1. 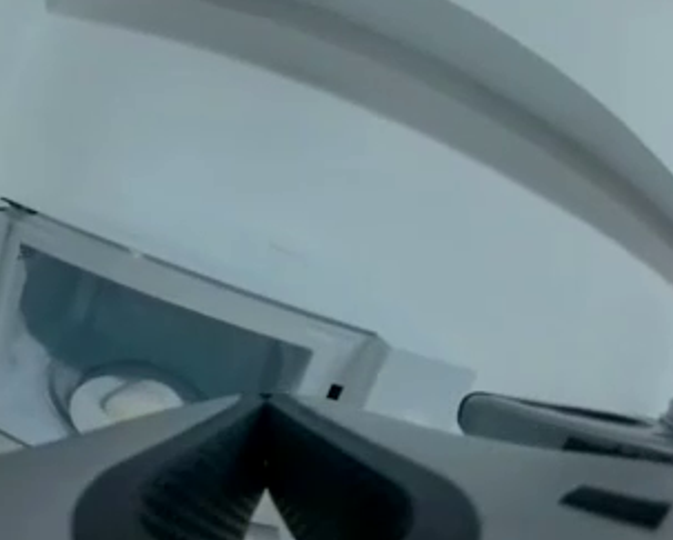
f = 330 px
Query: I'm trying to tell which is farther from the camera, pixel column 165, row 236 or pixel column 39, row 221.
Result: pixel column 165, row 236
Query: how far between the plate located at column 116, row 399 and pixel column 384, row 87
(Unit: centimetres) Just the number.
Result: 63.1
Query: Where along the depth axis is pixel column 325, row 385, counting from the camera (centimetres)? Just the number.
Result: 29.6
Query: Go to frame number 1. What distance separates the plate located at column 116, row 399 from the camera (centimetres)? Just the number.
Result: 31.0
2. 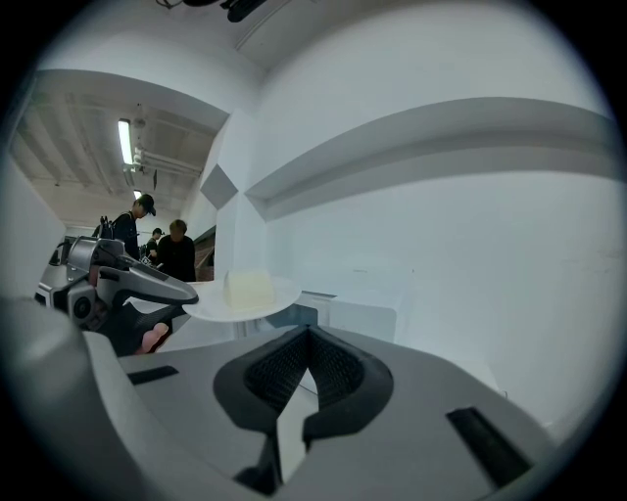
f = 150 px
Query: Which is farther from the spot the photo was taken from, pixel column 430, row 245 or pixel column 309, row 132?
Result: pixel column 309, row 132
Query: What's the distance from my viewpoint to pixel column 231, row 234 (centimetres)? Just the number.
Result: 79.0
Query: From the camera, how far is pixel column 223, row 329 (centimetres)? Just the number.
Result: 37.7
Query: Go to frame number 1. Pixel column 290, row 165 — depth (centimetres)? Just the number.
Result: 53.8
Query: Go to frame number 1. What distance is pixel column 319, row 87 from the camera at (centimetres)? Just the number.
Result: 53.0
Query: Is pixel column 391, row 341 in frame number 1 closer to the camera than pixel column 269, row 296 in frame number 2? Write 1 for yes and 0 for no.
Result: 0
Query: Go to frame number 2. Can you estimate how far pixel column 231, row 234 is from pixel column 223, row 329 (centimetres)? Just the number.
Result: 56.6
